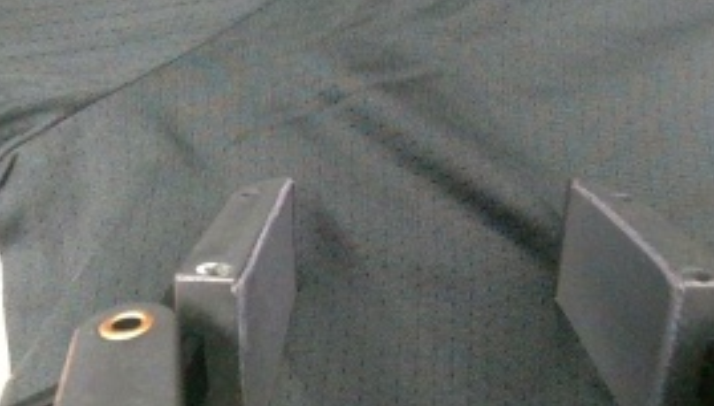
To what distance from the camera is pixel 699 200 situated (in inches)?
5.36

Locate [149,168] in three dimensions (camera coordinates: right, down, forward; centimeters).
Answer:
(-5.7, -1.0, 16.1)

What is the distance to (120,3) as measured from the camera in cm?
17.4

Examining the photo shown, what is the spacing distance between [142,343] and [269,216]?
0.029 meters

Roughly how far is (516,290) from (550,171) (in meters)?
0.034

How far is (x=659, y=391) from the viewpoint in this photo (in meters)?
0.072

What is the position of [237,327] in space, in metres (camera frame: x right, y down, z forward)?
(-0.015, 0.015, 0.072)

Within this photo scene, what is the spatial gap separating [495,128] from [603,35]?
0.142 ft

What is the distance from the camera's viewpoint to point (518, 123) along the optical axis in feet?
0.507

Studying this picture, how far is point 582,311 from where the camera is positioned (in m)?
0.093

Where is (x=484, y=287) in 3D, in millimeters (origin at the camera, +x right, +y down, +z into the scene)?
(30, 20, 135)

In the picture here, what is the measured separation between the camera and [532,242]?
139mm

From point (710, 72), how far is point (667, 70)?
1.1 cm

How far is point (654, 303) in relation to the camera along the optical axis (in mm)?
72

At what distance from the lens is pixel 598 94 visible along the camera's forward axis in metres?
0.156

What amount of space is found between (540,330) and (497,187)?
0.038 metres

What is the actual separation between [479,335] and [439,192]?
0.039 meters

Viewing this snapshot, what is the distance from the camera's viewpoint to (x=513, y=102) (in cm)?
15.8
